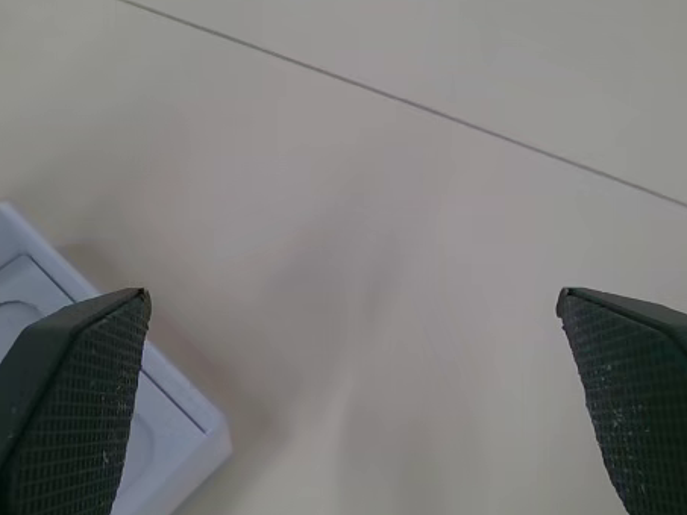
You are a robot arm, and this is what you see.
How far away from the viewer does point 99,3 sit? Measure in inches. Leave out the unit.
11.4
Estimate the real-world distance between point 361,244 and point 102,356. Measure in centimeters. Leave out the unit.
14.1
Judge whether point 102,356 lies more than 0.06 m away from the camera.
yes
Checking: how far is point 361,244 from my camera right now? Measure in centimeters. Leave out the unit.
21.2
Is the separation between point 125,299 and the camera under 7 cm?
no
